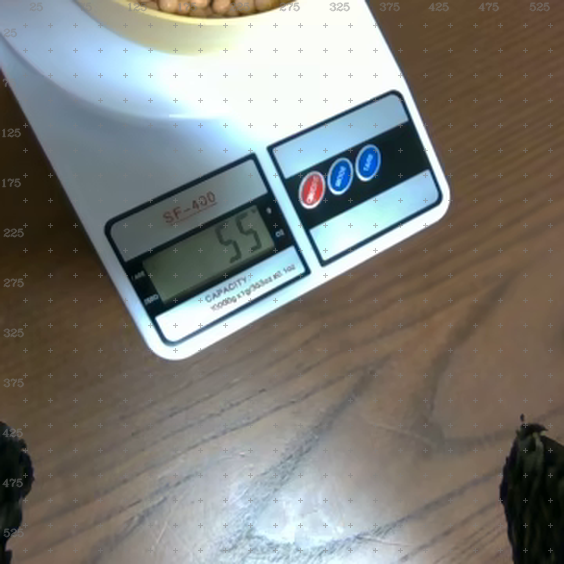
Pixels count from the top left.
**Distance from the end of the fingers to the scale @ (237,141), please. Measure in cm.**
14.4 cm

